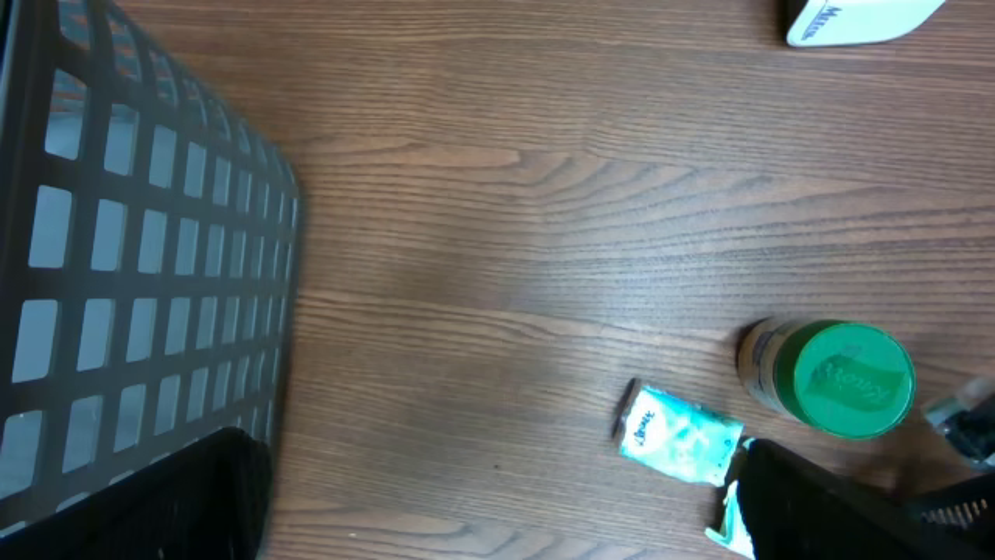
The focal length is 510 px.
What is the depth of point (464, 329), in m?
0.385
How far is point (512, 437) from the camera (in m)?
0.380
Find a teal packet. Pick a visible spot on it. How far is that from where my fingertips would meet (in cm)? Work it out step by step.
Where the fingertips would meet: at (494, 460), depth ~ 9.5 cm
Teal packet: at (675, 436), depth ~ 34.3 cm
Ahead = object depth - fingertip depth = 34.3 - 9.5 = 24.8 cm
Right of the fingertips ~ 12.1 cm
Down from the fingertips ~ 7.2 cm
Straight-line distance = sqrt(ahead**2 + right**2 + down**2) = sqrt(24.8**2 + 12.1**2 + 7.2**2) = 28.5 cm
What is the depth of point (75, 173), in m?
0.163
